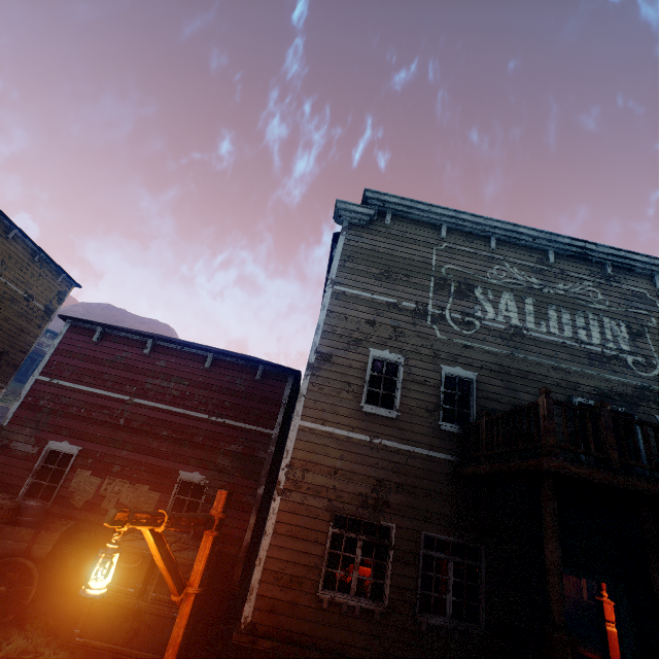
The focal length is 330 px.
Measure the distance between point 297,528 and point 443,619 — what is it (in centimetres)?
337

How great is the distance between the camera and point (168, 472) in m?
9.80

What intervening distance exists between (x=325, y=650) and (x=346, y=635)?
1.46ft

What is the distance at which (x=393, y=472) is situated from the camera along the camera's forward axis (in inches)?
304

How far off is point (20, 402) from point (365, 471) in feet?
35.2

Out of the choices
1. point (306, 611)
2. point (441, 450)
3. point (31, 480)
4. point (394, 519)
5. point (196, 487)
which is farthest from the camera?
point (196, 487)

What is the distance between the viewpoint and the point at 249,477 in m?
9.96

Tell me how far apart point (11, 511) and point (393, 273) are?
11.2m

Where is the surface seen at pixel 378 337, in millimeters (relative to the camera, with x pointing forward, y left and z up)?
(9172, -1361, -215)

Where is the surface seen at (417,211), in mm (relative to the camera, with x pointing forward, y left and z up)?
(11102, -2966, 3972)

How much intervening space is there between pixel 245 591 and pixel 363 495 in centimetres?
742

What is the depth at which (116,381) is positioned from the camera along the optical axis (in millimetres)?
10750

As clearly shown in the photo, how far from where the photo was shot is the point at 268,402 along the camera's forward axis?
11.0 metres

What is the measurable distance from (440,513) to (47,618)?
8.81 metres

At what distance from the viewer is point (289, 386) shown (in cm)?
1126

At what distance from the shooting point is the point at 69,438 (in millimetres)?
9922

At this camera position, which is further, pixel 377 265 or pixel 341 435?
pixel 377 265

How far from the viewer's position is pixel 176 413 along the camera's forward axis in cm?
1052

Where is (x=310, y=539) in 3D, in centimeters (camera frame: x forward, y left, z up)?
(697, 40, -443)

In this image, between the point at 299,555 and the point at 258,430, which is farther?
the point at 258,430

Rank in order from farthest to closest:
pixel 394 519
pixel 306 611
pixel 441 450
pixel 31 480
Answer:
pixel 31 480 → pixel 441 450 → pixel 394 519 → pixel 306 611

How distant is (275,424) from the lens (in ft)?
35.0

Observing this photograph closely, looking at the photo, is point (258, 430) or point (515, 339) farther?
point (258, 430)
